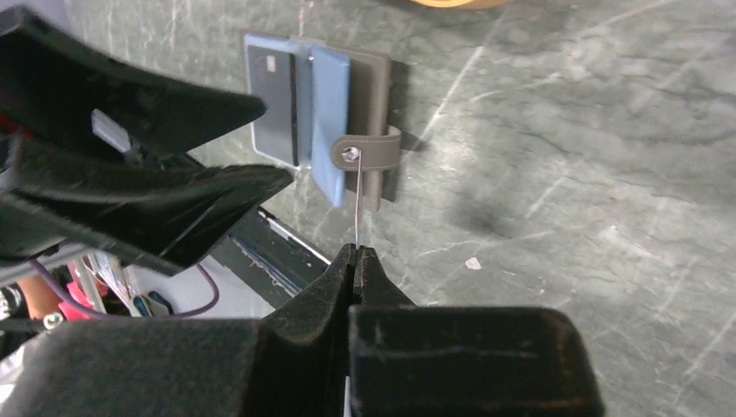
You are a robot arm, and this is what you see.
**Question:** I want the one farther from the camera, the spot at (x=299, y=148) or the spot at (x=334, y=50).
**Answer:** Probably the spot at (x=299, y=148).

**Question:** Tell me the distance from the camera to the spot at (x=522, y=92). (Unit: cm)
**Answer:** It's about 18.8 centimeters away.

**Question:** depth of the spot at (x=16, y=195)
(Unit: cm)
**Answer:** Depth: 12.7 centimeters.

